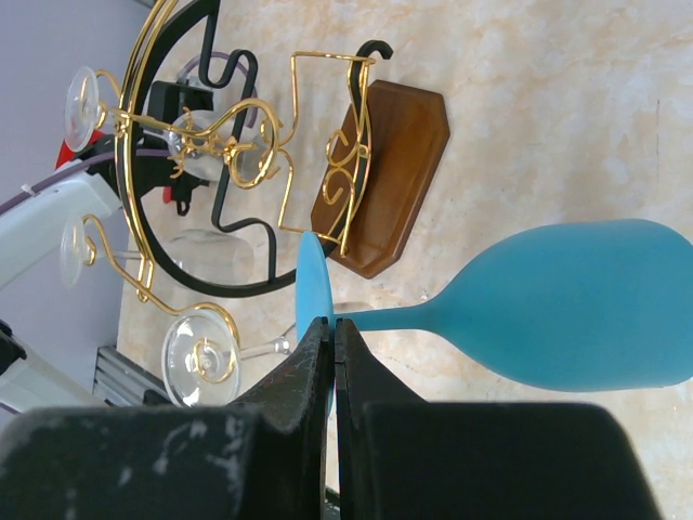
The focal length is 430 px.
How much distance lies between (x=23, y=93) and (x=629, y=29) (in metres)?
0.878

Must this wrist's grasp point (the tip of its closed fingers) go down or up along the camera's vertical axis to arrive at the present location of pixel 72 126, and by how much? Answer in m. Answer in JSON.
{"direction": "up", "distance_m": 0.135}

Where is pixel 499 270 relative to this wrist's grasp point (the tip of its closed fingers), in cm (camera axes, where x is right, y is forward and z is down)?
(5.9, 0.3, -1.8)

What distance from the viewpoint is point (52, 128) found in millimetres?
761

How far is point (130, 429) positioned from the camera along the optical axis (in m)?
0.032

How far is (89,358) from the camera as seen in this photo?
894 mm

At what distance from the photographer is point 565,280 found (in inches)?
5.59

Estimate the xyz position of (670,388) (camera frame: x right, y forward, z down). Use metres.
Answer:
(0.257, 0.332, 0.099)

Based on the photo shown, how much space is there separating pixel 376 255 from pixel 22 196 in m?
0.382

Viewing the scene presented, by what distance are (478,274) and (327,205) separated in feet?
1.268

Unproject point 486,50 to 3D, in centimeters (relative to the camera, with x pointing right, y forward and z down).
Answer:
(14.2, 42.6, -21.6)

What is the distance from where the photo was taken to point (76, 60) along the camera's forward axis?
771 mm

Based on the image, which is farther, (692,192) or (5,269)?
(5,269)

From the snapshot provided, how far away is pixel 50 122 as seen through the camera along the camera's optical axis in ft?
2.484

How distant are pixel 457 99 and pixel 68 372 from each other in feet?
2.960

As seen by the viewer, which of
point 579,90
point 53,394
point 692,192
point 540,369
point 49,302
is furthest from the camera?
point 49,302

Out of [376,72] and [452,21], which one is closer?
[452,21]

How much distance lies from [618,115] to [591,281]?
29.6 centimetres

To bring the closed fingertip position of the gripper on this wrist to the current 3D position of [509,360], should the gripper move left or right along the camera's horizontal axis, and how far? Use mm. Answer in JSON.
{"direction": "right", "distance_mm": 62}

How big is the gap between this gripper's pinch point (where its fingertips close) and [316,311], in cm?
1.4

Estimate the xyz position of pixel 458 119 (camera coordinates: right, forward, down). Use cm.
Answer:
(11.7, 44.3, -15.1)

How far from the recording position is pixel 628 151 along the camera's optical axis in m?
0.353

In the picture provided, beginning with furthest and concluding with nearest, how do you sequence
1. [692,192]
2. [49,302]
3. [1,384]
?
1. [49,302]
2. [1,384]
3. [692,192]

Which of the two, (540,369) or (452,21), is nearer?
(540,369)

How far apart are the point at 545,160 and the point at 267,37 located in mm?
444

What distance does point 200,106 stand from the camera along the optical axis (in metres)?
0.514

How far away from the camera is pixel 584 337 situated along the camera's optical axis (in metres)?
0.140
